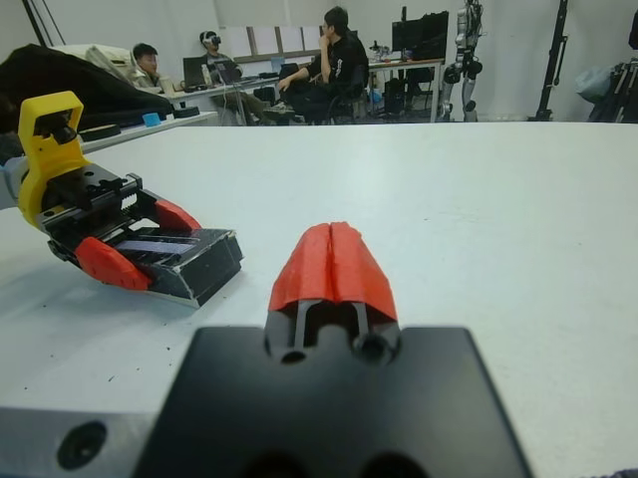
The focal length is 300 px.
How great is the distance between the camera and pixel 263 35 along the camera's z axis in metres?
3.21

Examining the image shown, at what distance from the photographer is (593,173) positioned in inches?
12.92

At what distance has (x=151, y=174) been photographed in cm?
51.8

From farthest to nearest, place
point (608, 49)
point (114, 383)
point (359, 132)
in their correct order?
point (608, 49) > point (359, 132) > point (114, 383)

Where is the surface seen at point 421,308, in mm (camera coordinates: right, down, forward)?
(57, 31, 182)

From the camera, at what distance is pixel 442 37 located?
2.36 meters

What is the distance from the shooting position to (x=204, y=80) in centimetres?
230.3

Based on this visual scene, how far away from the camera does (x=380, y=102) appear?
313.8 centimetres

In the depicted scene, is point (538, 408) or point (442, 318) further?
point (442, 318)

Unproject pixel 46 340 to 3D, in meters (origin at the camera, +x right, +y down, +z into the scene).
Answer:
(-0.187, 0.054, 0.193)

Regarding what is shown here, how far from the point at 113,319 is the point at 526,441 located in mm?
245

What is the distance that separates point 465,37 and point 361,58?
28.49 inches

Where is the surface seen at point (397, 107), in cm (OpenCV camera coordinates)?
(71.5, -157.1, 309.0)

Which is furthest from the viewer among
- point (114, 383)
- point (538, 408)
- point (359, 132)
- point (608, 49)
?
point (608, 49)

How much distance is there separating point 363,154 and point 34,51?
1150mm

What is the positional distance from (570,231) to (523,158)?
206 millimetres

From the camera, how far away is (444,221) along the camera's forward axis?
0.891 ft

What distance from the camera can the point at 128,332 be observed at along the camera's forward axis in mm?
192

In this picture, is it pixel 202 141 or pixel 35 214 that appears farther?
pixel 202 141

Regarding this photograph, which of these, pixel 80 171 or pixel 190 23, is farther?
pixel 190 23

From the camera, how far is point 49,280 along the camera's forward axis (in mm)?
258

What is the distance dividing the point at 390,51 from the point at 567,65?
1.46 meters

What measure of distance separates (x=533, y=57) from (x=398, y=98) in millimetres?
1175
